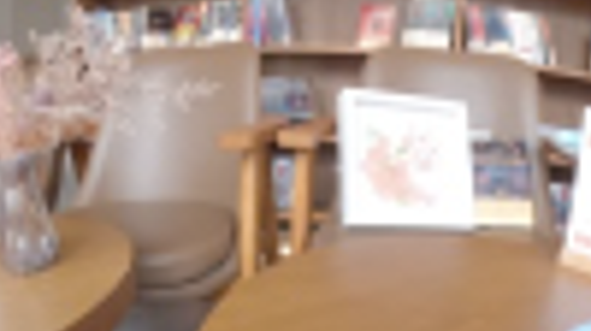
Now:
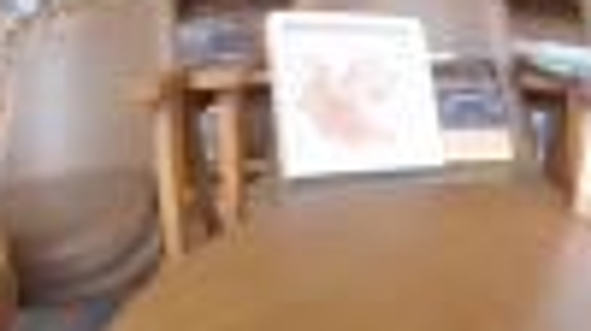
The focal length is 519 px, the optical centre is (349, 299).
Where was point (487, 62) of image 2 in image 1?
[519, 142]
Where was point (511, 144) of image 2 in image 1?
[532, 213]
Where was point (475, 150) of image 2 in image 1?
[501, 216]
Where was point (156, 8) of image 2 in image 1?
[245, 68]
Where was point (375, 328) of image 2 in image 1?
[400, 316]
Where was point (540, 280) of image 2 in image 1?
[517, 301]
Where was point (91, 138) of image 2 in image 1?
[180, 174]
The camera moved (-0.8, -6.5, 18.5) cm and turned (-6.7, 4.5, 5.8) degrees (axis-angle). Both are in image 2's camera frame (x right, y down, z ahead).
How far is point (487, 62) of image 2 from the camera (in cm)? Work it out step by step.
Same point in image 1: (519, 142)
Lens distortion: too large to triangulate
Depth by eye ~ 92.3 cm
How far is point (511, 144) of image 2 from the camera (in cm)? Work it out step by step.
Same point in image 1: (532, 213)
Lens distortion: too large to triangulate
Depth by eye ~ 90.9 cm
